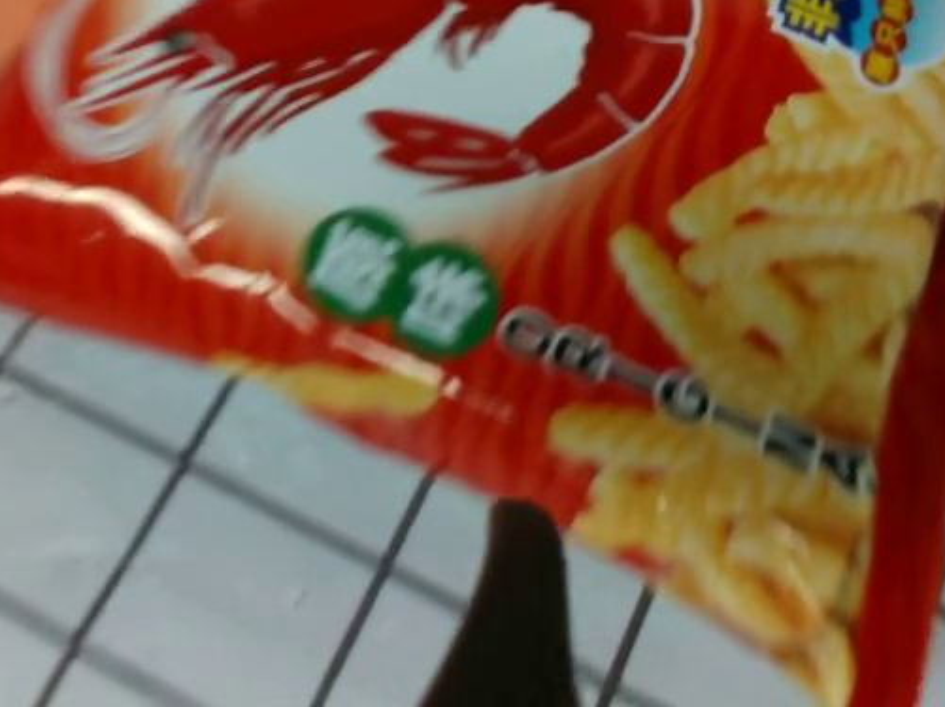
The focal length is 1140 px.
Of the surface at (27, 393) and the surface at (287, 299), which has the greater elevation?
The surface at (287, 299)

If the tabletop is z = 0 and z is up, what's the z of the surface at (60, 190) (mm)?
54 millimetres

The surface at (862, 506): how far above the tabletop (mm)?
40 millimetres

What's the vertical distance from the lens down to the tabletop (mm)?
234 millimetres

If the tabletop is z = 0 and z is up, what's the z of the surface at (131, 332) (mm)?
40 millimetres

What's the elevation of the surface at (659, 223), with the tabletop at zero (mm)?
53 millimetres

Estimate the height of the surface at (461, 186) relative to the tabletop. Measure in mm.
56 millimetres

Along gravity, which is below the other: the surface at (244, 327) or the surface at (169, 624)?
The surface at (169, 624)

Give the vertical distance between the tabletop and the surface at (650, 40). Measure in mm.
60 millimetres

